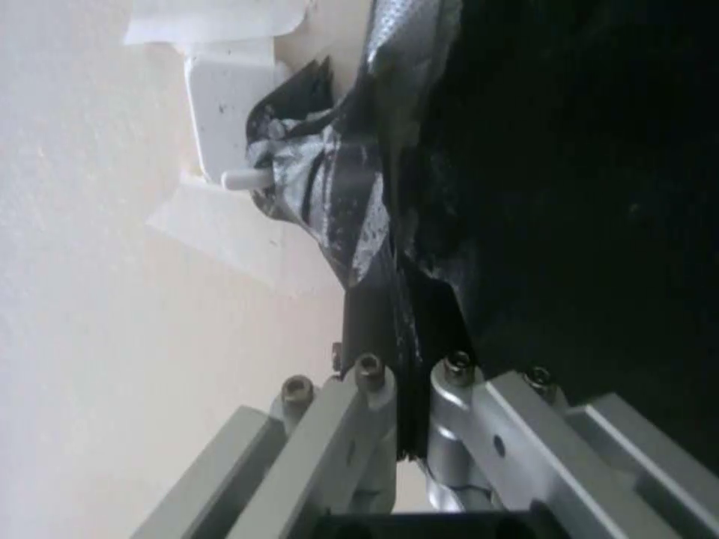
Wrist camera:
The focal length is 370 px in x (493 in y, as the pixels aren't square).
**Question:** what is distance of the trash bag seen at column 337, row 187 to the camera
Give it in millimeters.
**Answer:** 123

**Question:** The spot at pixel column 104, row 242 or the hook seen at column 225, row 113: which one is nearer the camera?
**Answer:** hook seen at column 225, row 113

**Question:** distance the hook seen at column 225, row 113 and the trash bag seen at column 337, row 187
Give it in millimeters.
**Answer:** 68

